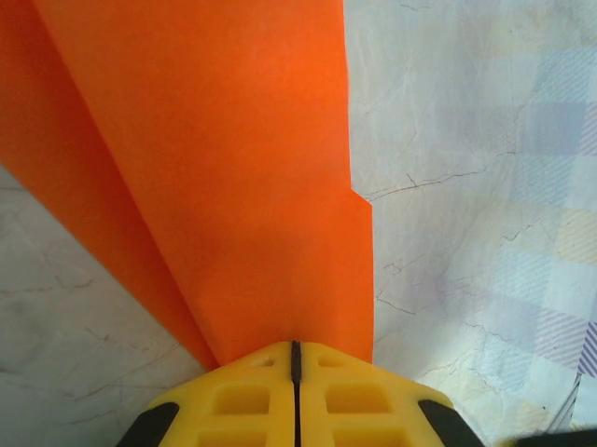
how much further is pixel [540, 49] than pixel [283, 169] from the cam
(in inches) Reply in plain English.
The front-to-back separation from pixel [283, 169] back to pixel [540, 49] is 4.0 inches.
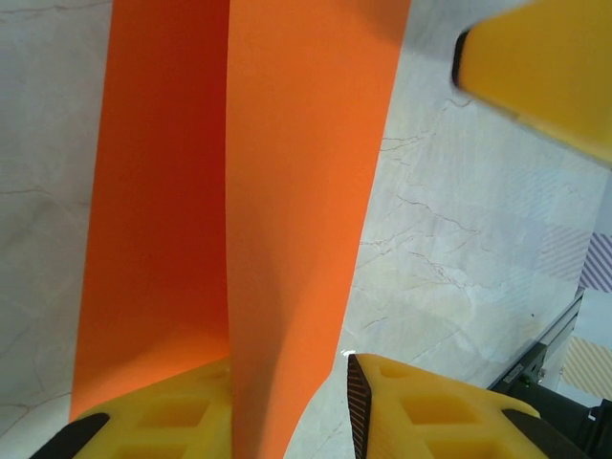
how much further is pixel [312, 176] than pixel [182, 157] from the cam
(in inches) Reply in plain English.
The front-to-back separation from pixel [182, 157] back to pixel [312, 176] is 1.2 inches.
